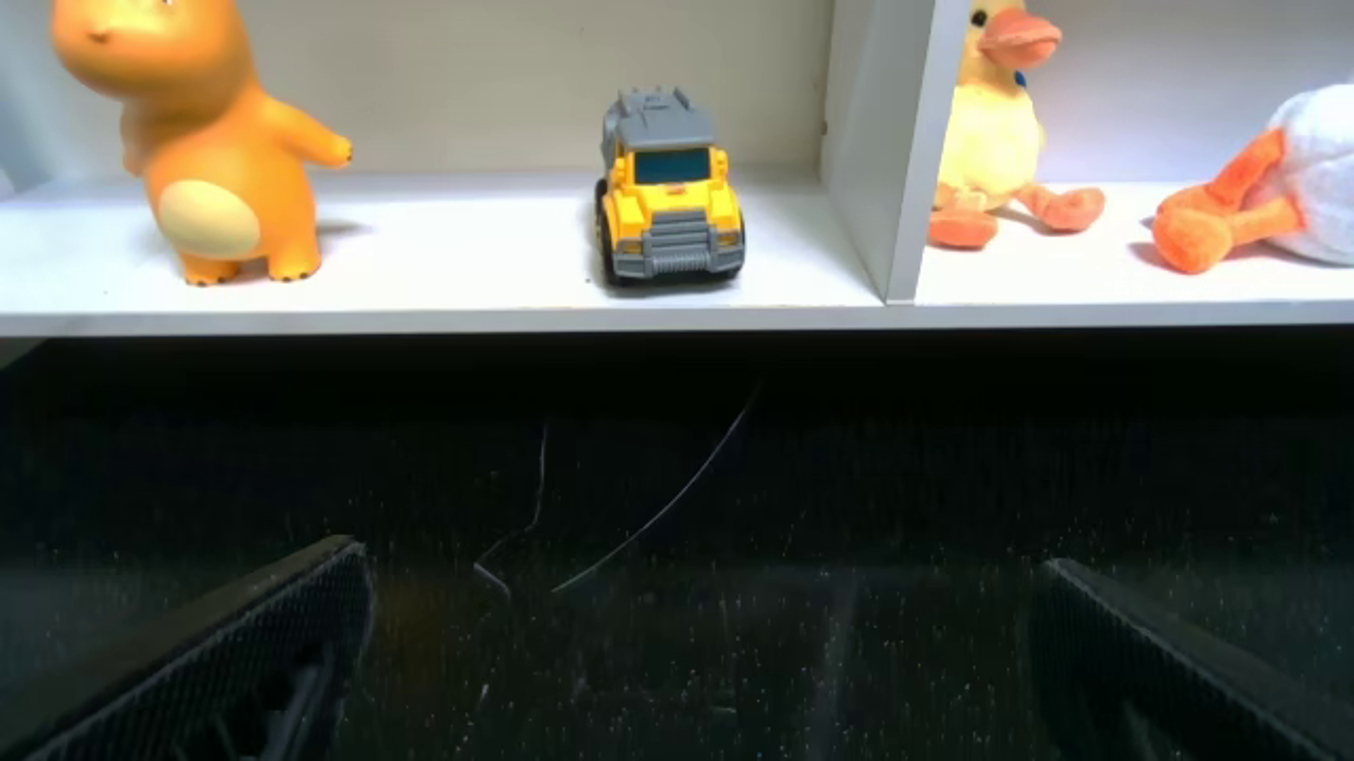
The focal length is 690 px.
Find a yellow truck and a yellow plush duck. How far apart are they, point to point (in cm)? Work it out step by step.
Yellow truck: at (669, 212), depth ≈ 28.6 cm
Yellow plush duck: at (995, 138), depth ≈ 32.9 cm
Difference across the image ≈ 16.4 cm
Depth difference = 32.9 - 28.6 = 4.3 cm
Total distance = √(difference across the image² + depth difference²) = √(16.4² + 4.3²) = 17.0 cm
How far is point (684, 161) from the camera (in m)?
0.290
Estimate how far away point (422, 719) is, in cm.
23.9
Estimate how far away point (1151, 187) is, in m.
0.411
